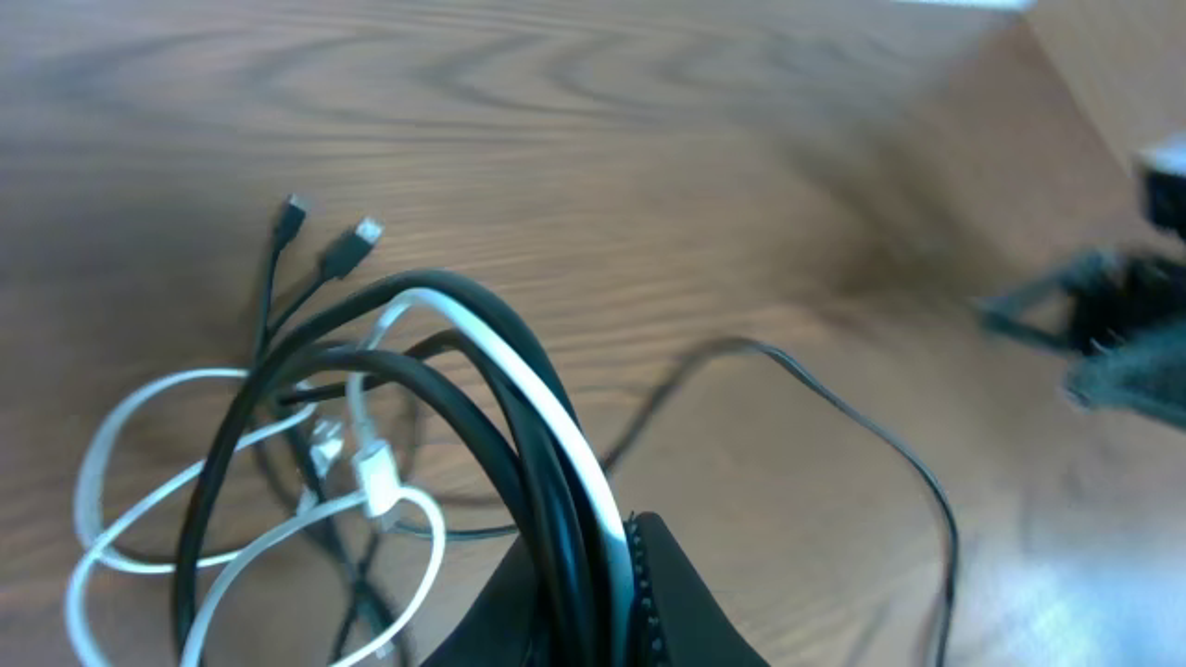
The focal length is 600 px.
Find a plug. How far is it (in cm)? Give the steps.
Position in the image: (347, 251)
Opposite edges: (321, 277), (377, 222)
Apparent size = sqrt((377 - 321)^2 + (277 - 222)^2) = 78 px
Physical size: about 4.5 cm
Depth = focal length * physical size / apparent size = 600 * 4.5 / 78 = 34.6 cm
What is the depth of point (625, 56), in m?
0.485
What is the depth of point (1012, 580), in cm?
44.0
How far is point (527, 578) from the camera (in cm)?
7.1
